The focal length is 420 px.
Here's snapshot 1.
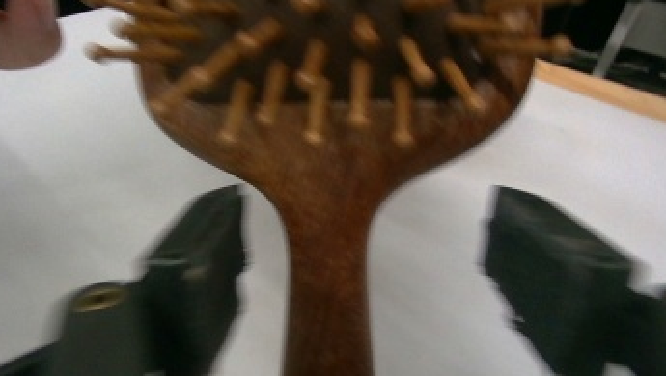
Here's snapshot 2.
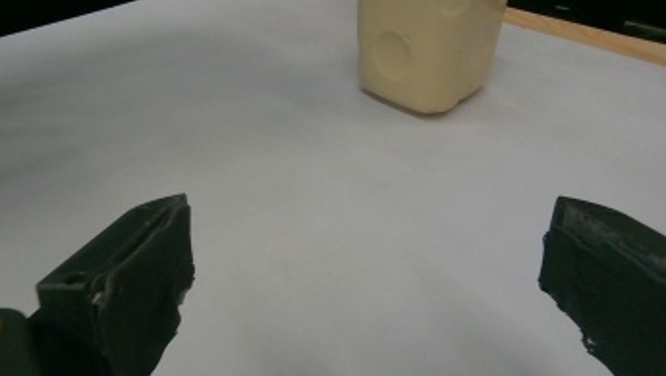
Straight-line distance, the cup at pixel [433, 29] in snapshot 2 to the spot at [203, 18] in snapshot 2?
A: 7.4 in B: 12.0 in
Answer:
B
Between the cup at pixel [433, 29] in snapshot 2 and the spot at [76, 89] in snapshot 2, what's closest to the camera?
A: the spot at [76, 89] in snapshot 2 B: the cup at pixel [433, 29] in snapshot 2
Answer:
B
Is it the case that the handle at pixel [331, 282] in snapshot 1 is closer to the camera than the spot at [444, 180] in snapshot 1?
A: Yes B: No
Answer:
A
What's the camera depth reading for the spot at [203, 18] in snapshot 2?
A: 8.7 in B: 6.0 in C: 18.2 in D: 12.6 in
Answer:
C
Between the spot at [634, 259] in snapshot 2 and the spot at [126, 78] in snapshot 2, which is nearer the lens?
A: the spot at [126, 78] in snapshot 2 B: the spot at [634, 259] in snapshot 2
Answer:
B
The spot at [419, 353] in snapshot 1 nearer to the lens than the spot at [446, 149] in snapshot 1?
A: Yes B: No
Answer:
B
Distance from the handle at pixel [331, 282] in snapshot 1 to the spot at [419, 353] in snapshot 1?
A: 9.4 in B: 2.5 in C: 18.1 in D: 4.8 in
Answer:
D
